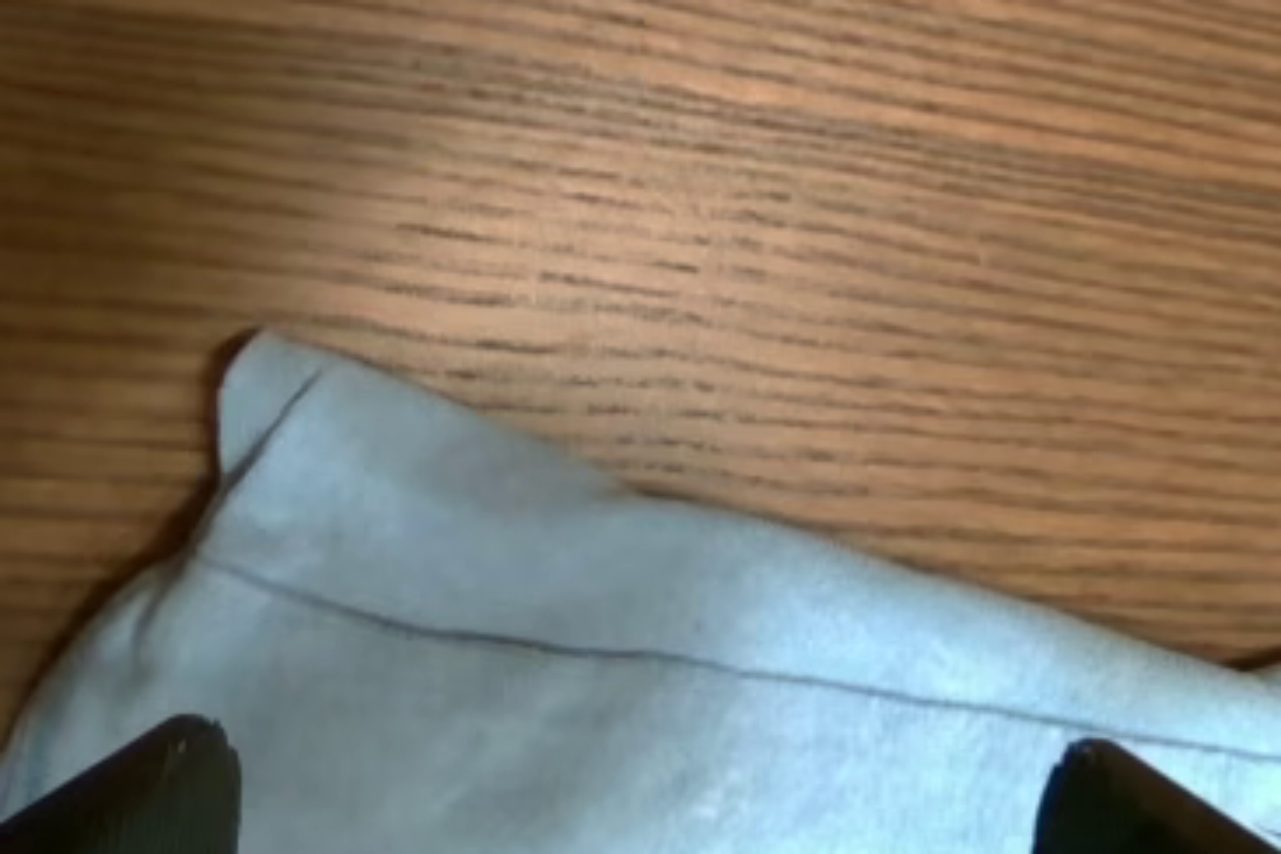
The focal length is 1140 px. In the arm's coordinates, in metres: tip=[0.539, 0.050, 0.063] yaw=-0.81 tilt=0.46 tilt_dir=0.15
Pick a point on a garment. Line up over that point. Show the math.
Garment: at (649, 743)
Where the gripper would land: (510, 581)
Offset right in the picture ≈ 0.020 m
Offset up in the picture ≈ -0.026 m
Picture right, in the arm's axes = (cos(yaw), sin(yaw)) = (cos(-0.81), sin(-0.81)) = (0.689, -0.724)
Picture up, in the arm's axes = (-sin(yaw), cos(yaw)) = (0.724, 0.689)
Move = offset right × picture right + offset up × picture up = 0.020 × (0.689, -0.724) + (-0.026) × (0.724, 0.689) = (-0.005, -0.032) m
Goal = tip + move = (0.539, 0.050) + (-0.005, -0.032) = (0.534, 0.018) m
Length of the move = √((-0.005)² + (-0.032)²) = 0.032 m
Already lined up (within 0.02 m)? 0.032 ≥ 0.02, so no
